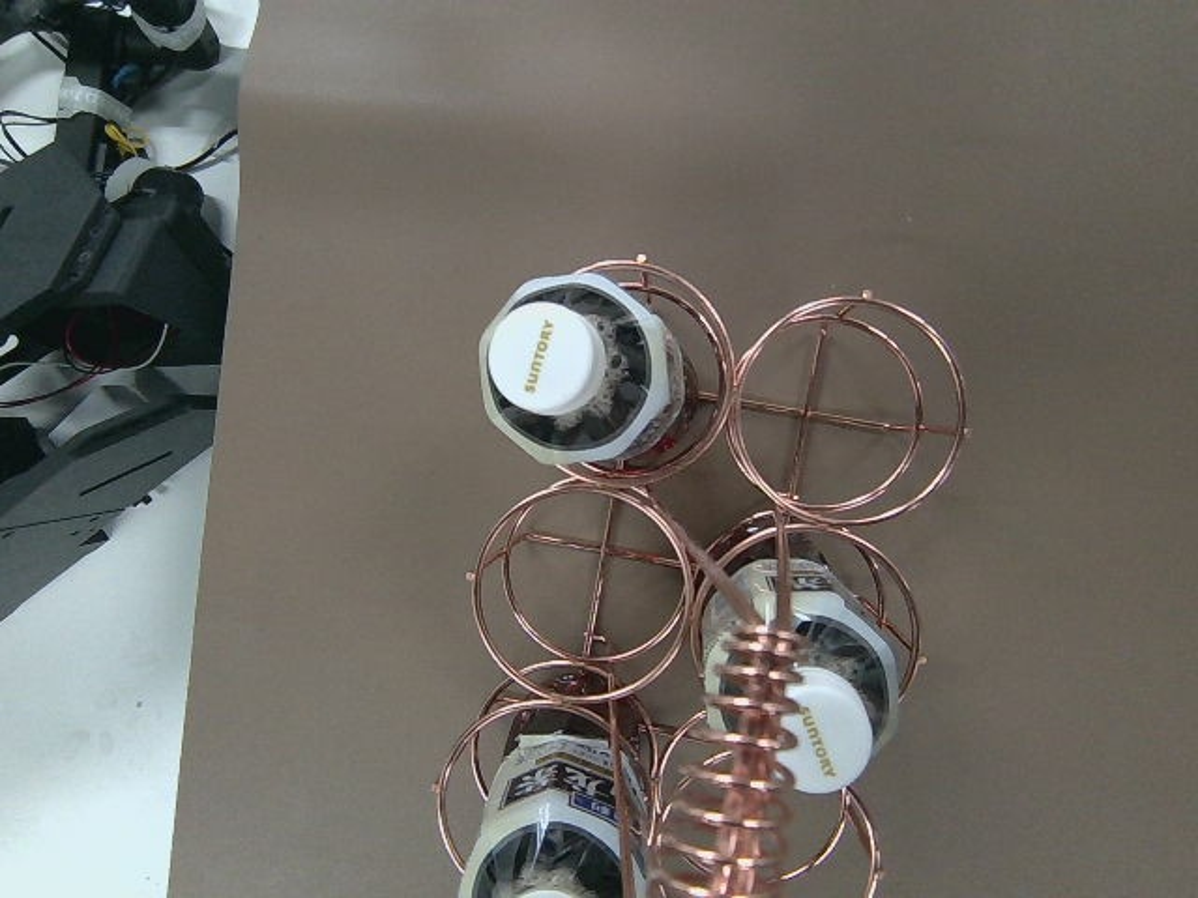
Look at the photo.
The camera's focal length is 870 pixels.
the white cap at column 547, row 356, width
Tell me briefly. Somewhere near 3.6 cm.
